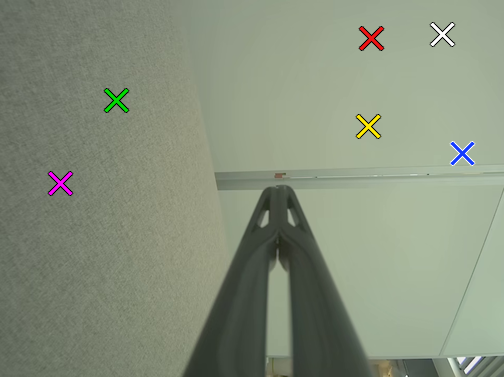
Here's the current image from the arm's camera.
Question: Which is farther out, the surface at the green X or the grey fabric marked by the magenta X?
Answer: the surface at the green X

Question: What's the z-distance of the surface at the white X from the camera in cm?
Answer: 58.2 cm

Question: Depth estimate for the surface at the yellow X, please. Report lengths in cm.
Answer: 72.1 cm

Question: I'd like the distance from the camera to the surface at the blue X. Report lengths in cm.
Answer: 73.3 cm

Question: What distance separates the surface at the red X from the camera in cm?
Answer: 60.5 cm

